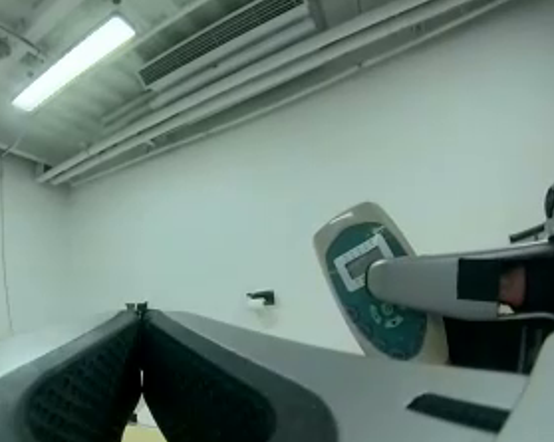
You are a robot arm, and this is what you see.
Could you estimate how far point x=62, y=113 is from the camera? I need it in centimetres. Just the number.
242.6
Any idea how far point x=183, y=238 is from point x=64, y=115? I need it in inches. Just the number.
73.7
